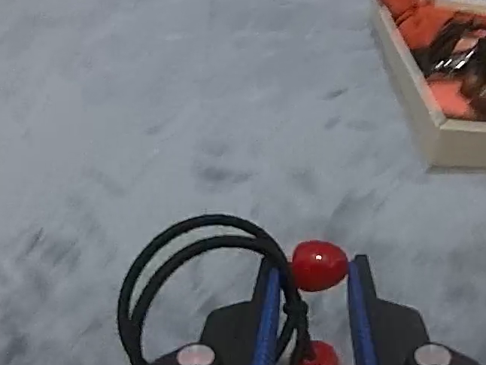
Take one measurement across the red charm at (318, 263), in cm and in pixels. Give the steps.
Actual size ≈ 1.5 cm
Edge pixels: (314, 240), (324, 289)
Apparent size = √((324 - 314)² + (289 - 240)²) = 50 px
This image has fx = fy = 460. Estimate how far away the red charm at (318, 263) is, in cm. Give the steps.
Distance from the camera = focal length · actual size / apparent size = 460 · 1.5 / 50 = 13.8 cm
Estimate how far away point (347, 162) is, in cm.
28.2
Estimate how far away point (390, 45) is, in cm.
37.5
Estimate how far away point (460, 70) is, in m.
0.36
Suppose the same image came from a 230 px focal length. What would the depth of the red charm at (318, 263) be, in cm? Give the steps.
Distance from the camera = focal length · actual size / apparent size = 230 · 1.5 / 50 = 6.9 cm
